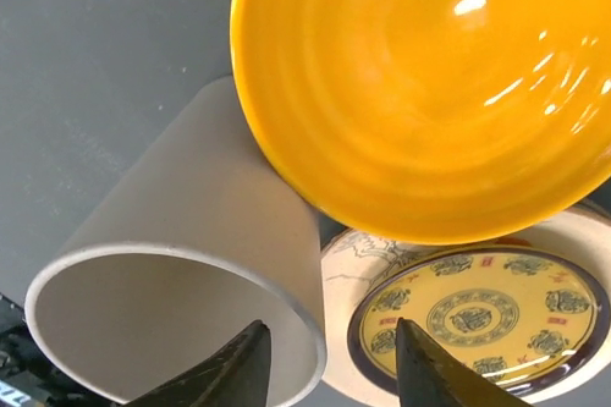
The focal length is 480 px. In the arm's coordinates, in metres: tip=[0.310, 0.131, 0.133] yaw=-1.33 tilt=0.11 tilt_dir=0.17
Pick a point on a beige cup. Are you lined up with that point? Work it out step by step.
Beige cup: pixel (199, 247)
Spot straight below the gripper: (332, 329)
Gap right in the image ≈ -0.032 m
Gap up in the image ≈ 0.040 m
Image right, in the arm's axes = (cos(yaw), sin(yaw)) = (cos(-1.33), sin(-1.33)) = (0.238, -0.971)
Image up, in the arm's axes = (-sin(yaw), cos(yaw)) = (0.971, 0.238)
Move = gap right × image right + gap up × image up = -0.032 × (0.238, -0.971) + 0.040 × (0.971, 0.238) = (0.031, 0.041) m
New position = tip + move = (0.310, 0.131) + (0.031, 0.041) = (0.341, 0.172) m
Length of the move = √(0.031² + 0.041²) = 0.051 m
Lined up (within 0.02 m)? 0.051 ≥ 0.02, so no
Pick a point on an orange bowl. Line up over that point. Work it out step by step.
Orange bowl: pixel (438, 104)
Spot straight below the gripper: (332, 329)
Gap right in the image ≈ 0.037 m
Gap up in the image ≈ 0.041 m
Image right, in the arm's axes = (cos(yaw), sin(yaw)) = (cos(-1.33), sin(-1.33)) = (0.238, -0.971)
Image up, in the arm's axes = (-sin(yaw), cos(yaw)) = (0.971, 0.238)
Move = gap right × image right + gap up × image up = 0.037 × (0.238, -0.971) + 0.041 × (0.971, 0.238) = (0.049, -0.026) m
New position = tip + move = (0.310, 0.131) + (0.049, -0.026) = (0.359, 0.105) m
Length of the move = √(0.049² + (-0.026)²) = 0.055 m
Lined up to begin with (within 0.02 m)? 0.055 ≥ 0.02, so no
